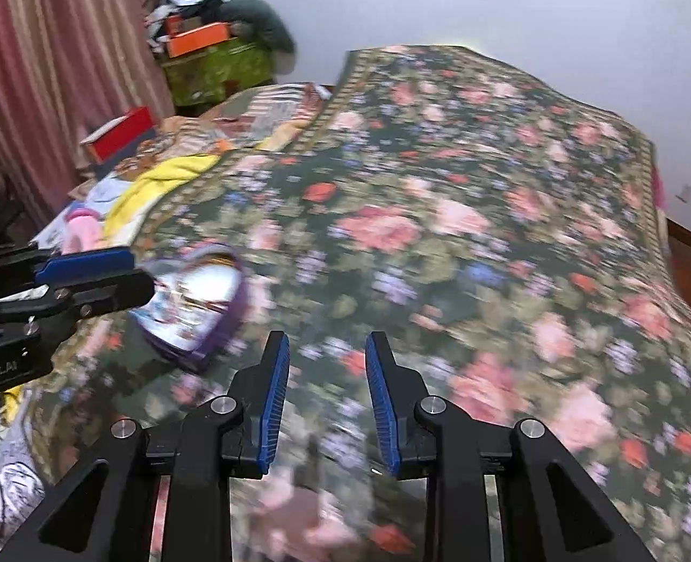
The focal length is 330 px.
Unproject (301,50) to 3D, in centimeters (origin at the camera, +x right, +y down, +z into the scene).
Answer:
(-21.2, -118.7, 141.0)

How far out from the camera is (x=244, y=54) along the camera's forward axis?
1.29m

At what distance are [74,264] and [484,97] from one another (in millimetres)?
731

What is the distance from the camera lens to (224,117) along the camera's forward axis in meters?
0.97

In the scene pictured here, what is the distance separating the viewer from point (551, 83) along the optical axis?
1000 mm

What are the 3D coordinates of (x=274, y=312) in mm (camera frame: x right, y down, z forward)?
(-55, 25, 254)

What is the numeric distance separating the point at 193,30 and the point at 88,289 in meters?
1.54

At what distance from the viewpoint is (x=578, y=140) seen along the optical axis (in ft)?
1.63

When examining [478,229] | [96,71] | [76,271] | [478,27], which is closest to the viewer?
[76,271]

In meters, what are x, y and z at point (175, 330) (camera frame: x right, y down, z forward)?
(-0.119, 0.036, 0.212)

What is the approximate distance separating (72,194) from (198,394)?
4.040ft

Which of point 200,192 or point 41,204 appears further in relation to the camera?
point 41,204

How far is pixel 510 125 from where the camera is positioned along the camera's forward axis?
516mm

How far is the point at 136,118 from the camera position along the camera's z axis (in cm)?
91.2

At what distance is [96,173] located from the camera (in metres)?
0.92

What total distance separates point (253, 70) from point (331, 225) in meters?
1.56

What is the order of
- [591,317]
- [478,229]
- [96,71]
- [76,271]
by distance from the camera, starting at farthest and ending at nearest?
1. [96,71]
2. [478,229]
3. [591,317]
4. [76,271]

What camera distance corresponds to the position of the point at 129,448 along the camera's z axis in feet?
0.19

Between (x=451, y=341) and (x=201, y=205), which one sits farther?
(x=201, y=205)

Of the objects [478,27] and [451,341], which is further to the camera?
[478,27]

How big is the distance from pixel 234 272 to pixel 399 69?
1.874 ft

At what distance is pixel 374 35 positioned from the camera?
3.978ft
